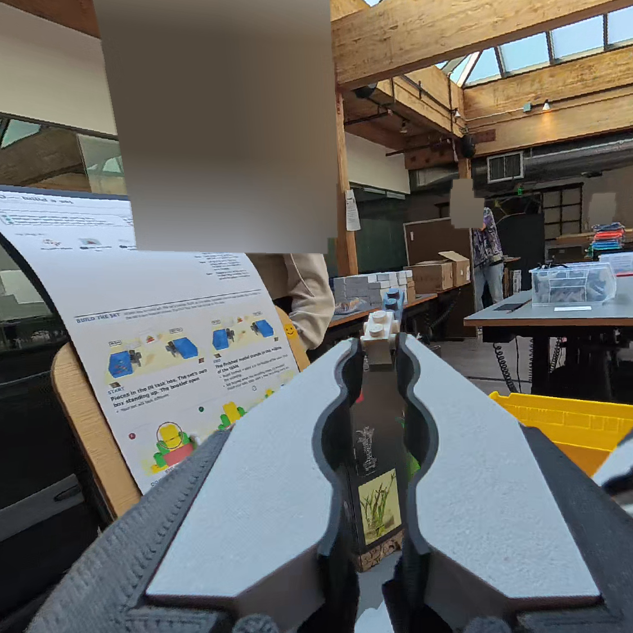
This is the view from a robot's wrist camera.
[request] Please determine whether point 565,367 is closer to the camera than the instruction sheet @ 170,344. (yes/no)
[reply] No
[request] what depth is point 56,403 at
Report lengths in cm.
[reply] 125.2 cm
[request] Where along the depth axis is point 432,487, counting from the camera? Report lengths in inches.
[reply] 3.0 in
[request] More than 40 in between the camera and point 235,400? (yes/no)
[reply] No
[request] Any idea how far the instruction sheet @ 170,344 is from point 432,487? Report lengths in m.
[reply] 0.514 m
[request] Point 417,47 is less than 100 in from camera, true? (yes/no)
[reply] No
